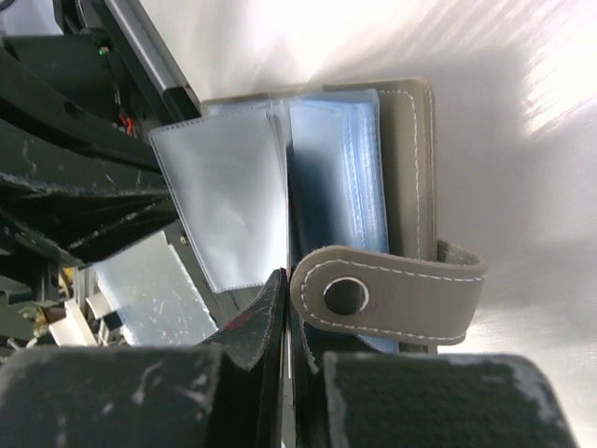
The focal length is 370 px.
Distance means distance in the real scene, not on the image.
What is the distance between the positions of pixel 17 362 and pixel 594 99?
119 mm

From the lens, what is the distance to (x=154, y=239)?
348mm

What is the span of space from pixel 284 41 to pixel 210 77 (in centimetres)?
6.3

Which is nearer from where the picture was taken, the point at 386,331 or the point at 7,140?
the point at 386,331

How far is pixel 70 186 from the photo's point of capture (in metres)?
0.13

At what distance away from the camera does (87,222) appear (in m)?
0.16

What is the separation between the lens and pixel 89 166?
136 mm

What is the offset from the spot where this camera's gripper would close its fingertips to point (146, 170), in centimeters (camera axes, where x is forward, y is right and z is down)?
(0.9, -6.2, -4.5)

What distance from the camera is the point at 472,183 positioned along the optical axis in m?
0.12

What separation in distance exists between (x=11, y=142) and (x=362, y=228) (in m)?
0.11

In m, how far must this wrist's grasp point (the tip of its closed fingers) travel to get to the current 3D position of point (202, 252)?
0.05

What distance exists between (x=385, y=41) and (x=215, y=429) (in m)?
0.12

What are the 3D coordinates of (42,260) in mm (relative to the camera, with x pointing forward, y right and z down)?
(162, -114, 15)

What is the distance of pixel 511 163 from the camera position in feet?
0.34

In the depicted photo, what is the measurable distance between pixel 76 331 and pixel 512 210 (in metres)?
0.95

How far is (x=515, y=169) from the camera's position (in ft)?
0.34

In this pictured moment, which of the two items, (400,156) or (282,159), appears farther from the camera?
(282,159)

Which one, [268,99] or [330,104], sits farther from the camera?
[268,99]

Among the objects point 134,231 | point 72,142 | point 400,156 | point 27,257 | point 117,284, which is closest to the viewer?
point 400,156

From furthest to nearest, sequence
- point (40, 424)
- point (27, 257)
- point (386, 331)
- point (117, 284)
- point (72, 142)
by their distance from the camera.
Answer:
point (117, 284)
point (27, 257)
point (72, 142)
point (386, 331)
point (40, 424)

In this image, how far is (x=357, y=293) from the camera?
3.23 inches

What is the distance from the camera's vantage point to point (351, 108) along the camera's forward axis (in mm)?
104

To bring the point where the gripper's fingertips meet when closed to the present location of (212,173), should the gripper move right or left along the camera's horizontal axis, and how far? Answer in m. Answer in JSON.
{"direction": "left", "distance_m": 0.034}

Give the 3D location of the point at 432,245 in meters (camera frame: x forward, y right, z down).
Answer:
(0.113, 0.041, 0.006)

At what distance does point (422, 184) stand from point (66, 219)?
145 mm

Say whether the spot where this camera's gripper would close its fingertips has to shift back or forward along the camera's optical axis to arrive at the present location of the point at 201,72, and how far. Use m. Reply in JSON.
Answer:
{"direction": "forward", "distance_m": 0.052}

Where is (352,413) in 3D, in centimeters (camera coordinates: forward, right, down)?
(3.0, 0.4, 1.6)
